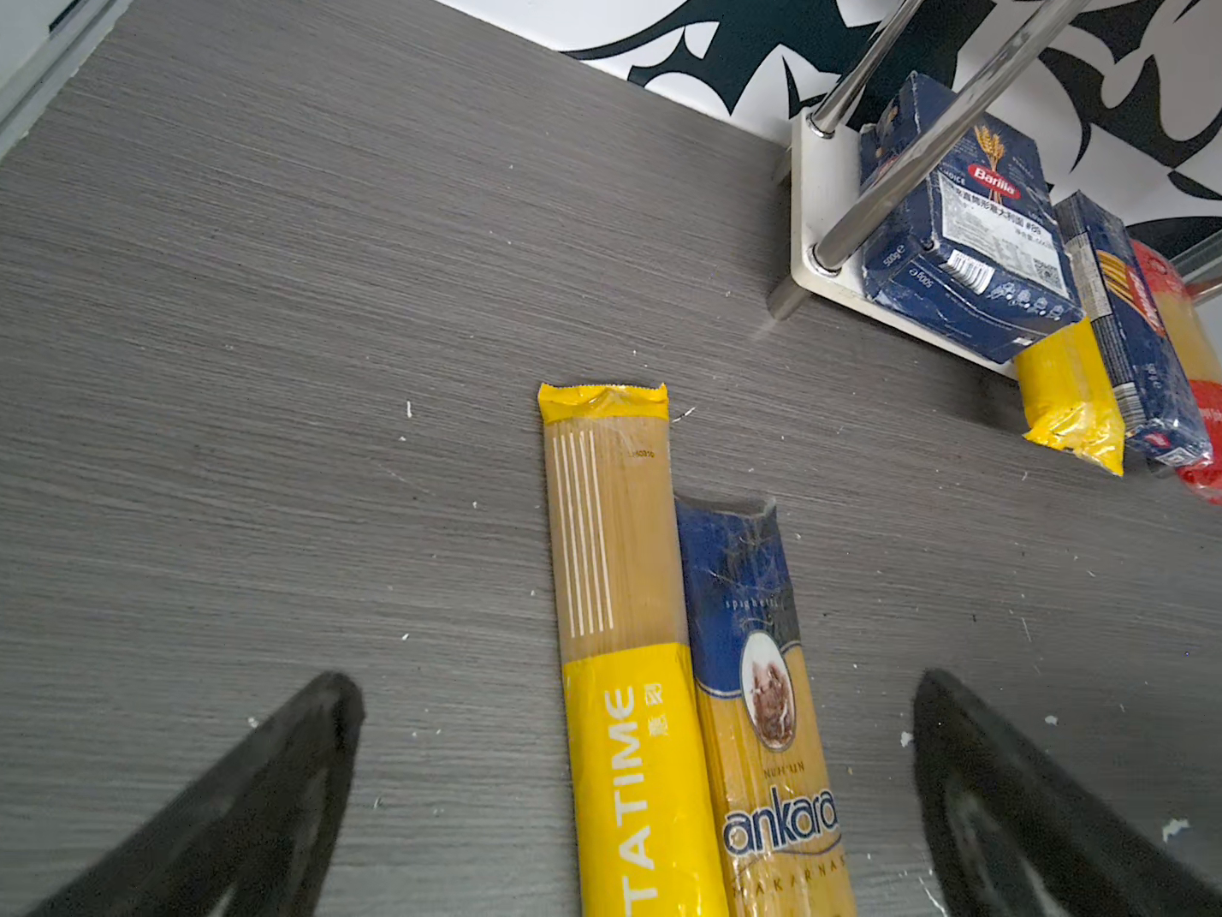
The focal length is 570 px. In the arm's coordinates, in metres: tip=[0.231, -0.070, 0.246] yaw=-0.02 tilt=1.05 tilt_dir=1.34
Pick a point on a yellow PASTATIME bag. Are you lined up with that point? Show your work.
Yellow PASTATIME bag: at (631, 691)
Going straight down, the gripper lands at: (456, 743)
Offset right in the image ≈ 0.078 m
Offset up in the image ≈ 0.020 m
Image right, in the arm's axes = (cos(yaw), sin(yaw)) = (cos(-0.02), sin(-0.02)) = (1.000, -0.020)
Image up, in the arm's axes = (-sin(yaw), cos(yaw)) = (0.020, 1.000)
Move = offset right × image right + offset up × image up = 0.078 × (1.000, -0.020) + 0.020 × (0.020, 1.000) = (0.078, 0.018) m
Target = tip + move = (0.231, -0.070) + (0.078, 0.018) = (0.309, -0.052) m
Length of the move = √(0.078² + 0.018²) = 0.080 m
Lined up (within 0.02 m)? 0.080 ≥ 0.02, so no
